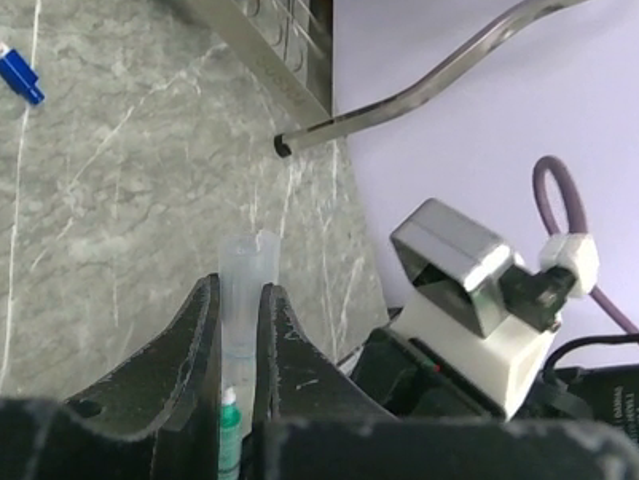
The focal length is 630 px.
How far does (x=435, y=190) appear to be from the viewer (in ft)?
2.496

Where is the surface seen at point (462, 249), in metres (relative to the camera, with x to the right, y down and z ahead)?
(0.050, 0.003, 0.223)

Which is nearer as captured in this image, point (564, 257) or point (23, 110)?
point (564, 257)

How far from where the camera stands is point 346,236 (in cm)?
70.2

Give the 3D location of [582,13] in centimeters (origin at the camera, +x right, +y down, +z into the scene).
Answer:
(27.1, -23.4, 65.6)

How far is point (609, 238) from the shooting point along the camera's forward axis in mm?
689

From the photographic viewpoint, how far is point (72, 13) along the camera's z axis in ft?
1.331

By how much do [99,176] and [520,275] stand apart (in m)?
0.288

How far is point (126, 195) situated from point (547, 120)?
0.476m

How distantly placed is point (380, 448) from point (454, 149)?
2.406ft

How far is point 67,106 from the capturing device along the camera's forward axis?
391mm

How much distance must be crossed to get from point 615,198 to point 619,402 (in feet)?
1.520

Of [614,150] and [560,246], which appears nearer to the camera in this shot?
[560,246]

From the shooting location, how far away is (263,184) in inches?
22.59

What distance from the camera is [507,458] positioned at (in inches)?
1.31

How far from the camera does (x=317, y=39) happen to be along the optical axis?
64.6 cm

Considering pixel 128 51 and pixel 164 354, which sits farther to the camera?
pixel 128 51
